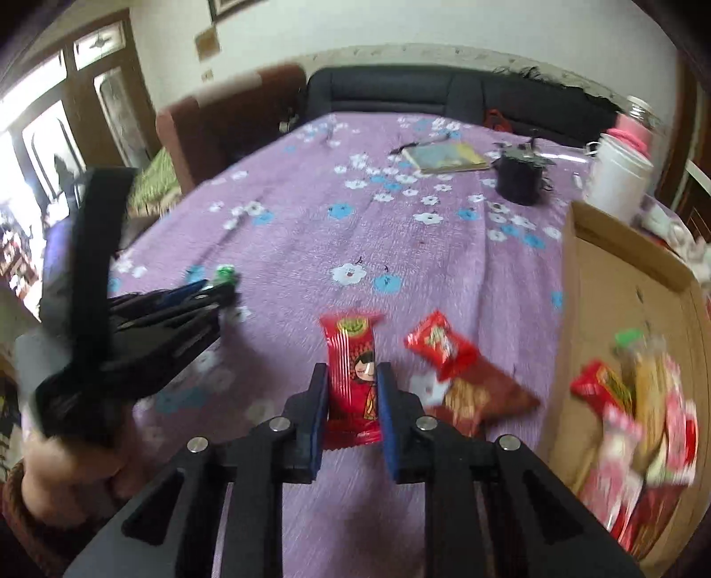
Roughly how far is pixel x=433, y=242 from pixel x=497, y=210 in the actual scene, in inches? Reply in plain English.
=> The distance separating pixel x=433, y=242 and pixel x=497, y=210 is roughly 4.0 inches.
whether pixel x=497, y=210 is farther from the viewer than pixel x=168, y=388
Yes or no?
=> yes
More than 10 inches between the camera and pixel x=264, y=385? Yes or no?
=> no
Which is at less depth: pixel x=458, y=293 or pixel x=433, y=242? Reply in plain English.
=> Of pixel x=458, y=293 and pixel x=433, y=242, the one in front from the camera's view is pixel x=458, y=293.
